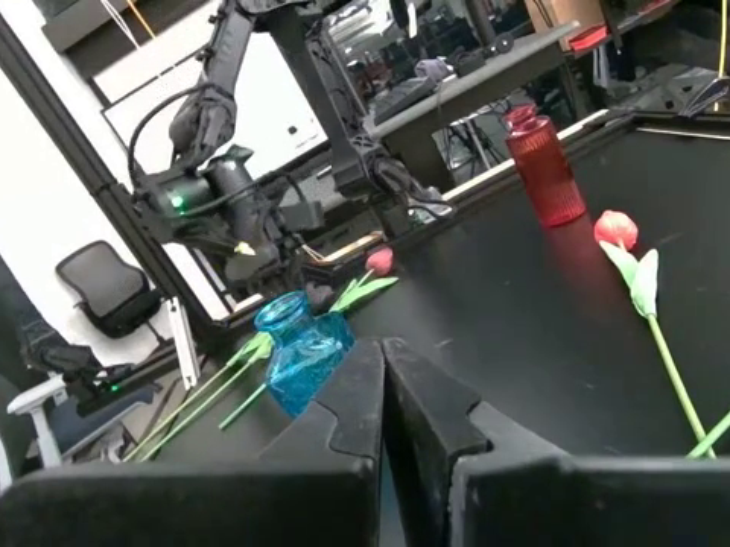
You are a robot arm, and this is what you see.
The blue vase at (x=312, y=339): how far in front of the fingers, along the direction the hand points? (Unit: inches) 9.7in
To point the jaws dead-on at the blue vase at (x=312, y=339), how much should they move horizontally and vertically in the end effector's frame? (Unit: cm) Left: 3.3cm, then down: 12.5cm
